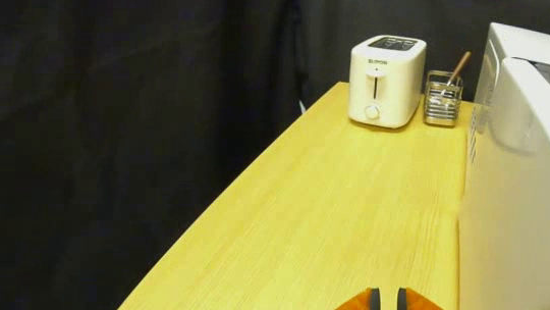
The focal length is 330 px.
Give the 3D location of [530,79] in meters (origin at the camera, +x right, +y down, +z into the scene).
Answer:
(0.205, -0.075, 0.202)

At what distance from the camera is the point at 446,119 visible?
590 mm

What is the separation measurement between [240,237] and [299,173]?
0.16 m

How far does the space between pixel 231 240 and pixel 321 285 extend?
128mm

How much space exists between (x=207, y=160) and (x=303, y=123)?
0.26m

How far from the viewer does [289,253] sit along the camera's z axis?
366 mm

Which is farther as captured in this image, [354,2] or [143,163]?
[354,2]

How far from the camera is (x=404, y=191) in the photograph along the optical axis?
0.44 metres

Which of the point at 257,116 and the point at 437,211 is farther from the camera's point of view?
the point at 257,116

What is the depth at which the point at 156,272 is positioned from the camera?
35.1 cm

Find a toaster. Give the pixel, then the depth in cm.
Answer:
(386, 80), 55.1 cm

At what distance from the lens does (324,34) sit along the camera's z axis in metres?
0.81

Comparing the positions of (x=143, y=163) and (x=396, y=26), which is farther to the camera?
(x=396, y=26)

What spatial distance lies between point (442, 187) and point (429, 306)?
384 mm

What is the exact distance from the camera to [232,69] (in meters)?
0.75

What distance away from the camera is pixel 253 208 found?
438 millimetres

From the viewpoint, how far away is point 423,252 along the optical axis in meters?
0.34

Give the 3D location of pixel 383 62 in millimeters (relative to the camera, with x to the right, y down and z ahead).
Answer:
(185, -189, 536)

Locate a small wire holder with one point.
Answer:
[442, 98]
